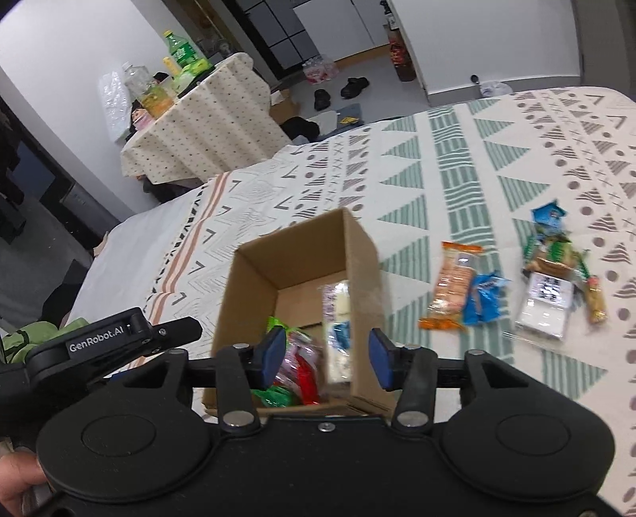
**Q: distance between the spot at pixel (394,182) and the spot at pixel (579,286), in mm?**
319 millimeters

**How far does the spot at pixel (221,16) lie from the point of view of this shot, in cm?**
219.5 centimeters

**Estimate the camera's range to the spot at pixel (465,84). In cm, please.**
118.8 centimeters

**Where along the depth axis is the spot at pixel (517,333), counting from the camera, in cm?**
23.7 centimeters

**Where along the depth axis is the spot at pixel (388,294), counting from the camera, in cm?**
33.7 centimeters

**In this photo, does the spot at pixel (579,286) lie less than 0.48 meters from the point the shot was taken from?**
yes

